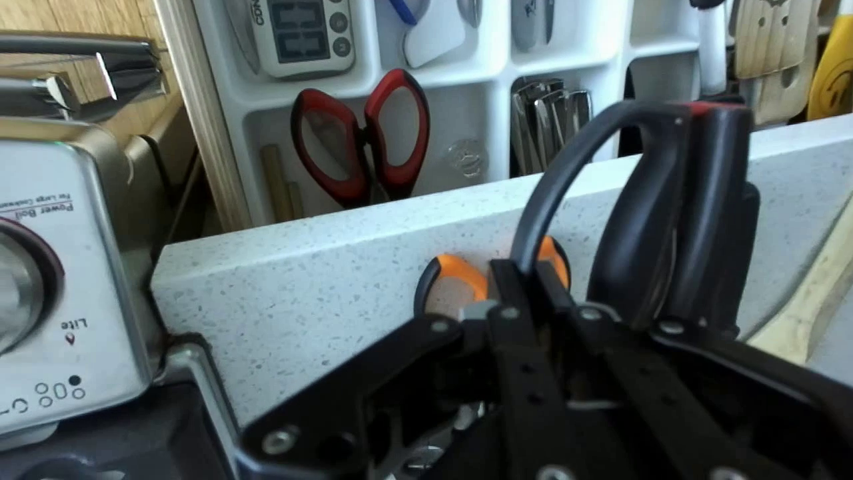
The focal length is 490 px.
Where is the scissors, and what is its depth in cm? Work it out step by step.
Location: (354, 191)
Edges: (298, 156), (429, 126)
Size in pixels = √((429 − 298)² + (156 − 126)²) = 134 px
Real size ≈ 9.1 cm
Depth = focal length × real size / size in pixels = 490 × 9.1 / 134 = 33.3 cm
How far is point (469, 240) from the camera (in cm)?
26.1
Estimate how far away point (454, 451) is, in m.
0.085
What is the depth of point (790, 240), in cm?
34.6
